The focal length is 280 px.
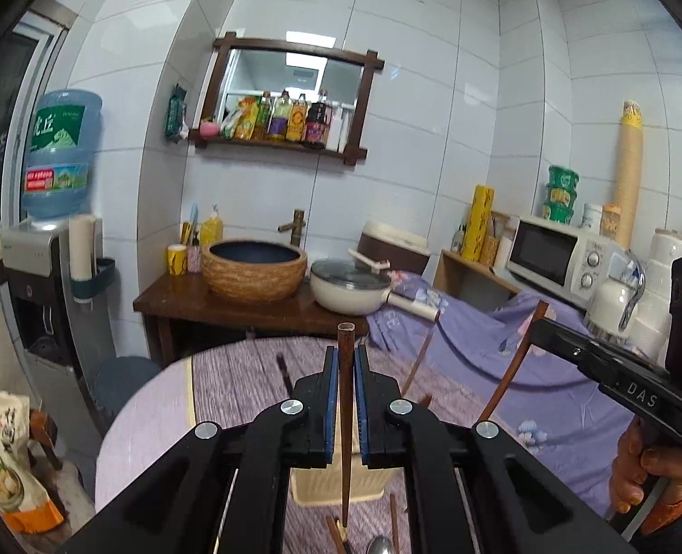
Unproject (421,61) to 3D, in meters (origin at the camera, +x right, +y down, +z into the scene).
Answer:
(0.393, -1.075, 1.042)

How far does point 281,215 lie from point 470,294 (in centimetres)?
100.8

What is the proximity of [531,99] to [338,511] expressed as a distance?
1637mm

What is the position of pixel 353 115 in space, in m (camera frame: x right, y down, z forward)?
(0.051, -0.709, 1.079)

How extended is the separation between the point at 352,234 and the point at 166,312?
85.4 centimetres

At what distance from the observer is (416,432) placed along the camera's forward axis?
65 mm

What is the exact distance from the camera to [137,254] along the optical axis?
742 mm

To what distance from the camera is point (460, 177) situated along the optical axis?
4.202 feet

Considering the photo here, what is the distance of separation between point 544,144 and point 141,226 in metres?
1.637

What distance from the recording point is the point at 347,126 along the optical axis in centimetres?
109.3

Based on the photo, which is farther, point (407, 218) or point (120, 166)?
point (407, 218)

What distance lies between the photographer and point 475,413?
518 millimetres

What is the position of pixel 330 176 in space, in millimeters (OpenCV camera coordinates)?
(-46, -443, 1174)

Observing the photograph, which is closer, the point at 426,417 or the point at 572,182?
the point at 426,417

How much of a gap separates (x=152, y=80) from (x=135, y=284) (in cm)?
68.5

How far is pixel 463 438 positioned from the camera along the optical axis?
6.4 cm

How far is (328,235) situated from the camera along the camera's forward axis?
1258 millimetres

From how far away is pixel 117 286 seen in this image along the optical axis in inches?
29.57

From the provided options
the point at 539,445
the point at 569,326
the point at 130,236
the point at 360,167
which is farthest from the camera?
the point at 360,167

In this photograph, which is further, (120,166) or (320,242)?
(320,242)

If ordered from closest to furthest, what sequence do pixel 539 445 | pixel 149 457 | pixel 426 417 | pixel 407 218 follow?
pixel 426 417 < pixel 149 457 < pixel 539 445 < pixel 407 218

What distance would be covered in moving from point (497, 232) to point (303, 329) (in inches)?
37.96

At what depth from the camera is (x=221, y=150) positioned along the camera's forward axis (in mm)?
1045
